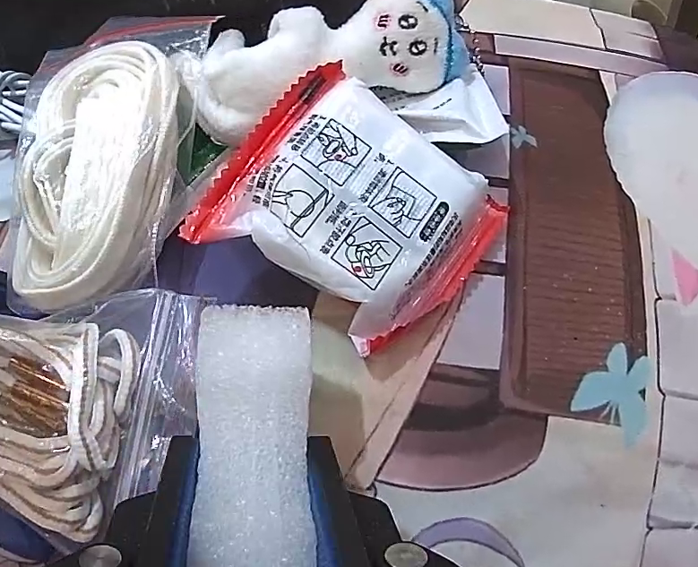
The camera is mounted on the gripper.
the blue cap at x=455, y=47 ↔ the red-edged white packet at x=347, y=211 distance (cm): 8.0
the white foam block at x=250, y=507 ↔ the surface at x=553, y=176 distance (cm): 13.7
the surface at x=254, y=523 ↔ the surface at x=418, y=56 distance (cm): 14.0
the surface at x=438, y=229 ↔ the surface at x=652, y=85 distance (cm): 13.6
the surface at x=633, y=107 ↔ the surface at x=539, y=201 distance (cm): 6.8
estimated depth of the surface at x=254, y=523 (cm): 9.5
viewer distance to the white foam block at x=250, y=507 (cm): 9.6
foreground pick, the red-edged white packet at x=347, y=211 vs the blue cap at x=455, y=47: red-edged white packet
